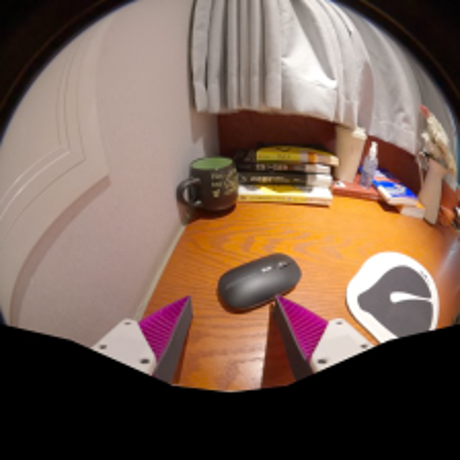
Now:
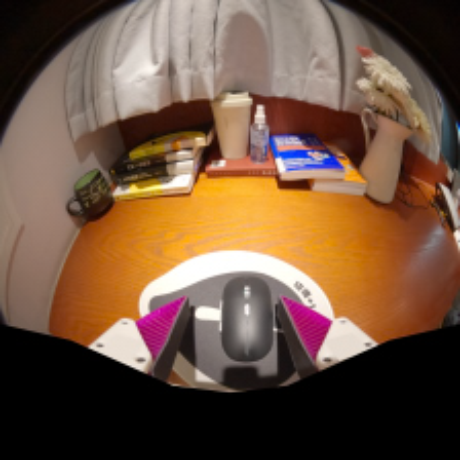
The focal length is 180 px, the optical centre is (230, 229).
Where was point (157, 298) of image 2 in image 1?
[361, 296]
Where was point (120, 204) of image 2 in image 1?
[247, 205]
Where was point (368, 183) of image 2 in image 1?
[426, 209]
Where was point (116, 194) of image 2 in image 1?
[241, 192]
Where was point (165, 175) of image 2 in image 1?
[302, 184]
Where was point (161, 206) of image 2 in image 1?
[308, 213]
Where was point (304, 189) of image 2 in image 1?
[396, 212]
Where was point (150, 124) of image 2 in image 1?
[259, 131]
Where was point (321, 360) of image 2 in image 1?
on the gripper
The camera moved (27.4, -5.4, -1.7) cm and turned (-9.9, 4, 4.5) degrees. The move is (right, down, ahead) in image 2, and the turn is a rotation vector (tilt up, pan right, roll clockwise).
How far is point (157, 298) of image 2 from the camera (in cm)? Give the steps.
Match in image 1: (361, 296)
Lens distortion: too large to triangulate
Depth: about 22.4 cm
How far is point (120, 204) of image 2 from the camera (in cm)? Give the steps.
Match in image 1: (247, 205)
Lens distortion: too large to triangulate
Depth: about 38.0 cm
